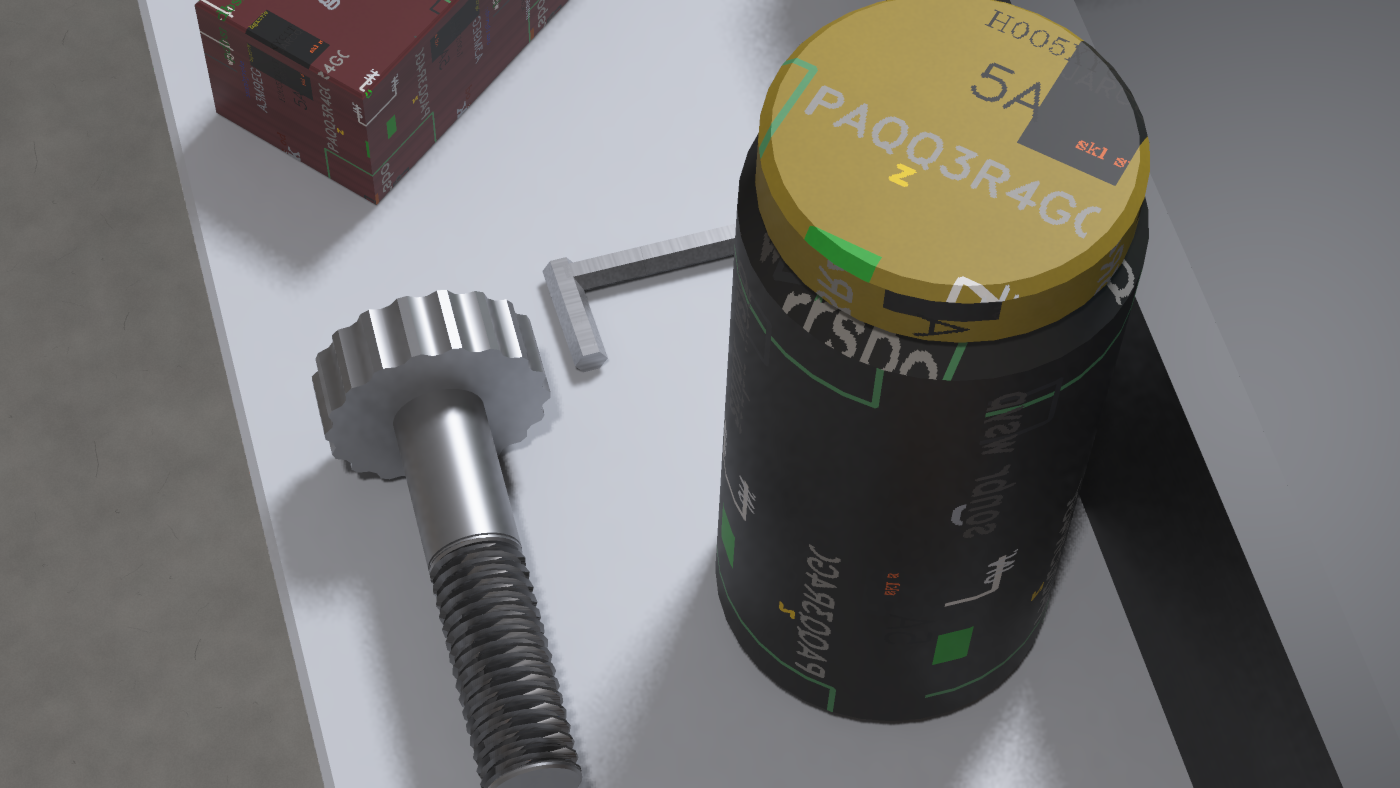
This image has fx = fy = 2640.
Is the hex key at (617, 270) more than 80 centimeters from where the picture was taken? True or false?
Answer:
false
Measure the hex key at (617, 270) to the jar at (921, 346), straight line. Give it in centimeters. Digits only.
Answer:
17.6
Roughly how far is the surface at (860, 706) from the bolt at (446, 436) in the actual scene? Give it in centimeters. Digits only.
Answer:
10.0
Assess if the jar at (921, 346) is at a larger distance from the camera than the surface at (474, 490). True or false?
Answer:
false
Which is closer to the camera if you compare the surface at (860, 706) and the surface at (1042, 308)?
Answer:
surface at (1042, 308)
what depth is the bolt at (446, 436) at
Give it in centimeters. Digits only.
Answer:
53.9
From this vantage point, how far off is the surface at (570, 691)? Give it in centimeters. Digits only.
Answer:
54.6
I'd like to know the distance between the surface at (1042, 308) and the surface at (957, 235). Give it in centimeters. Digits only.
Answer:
1.8
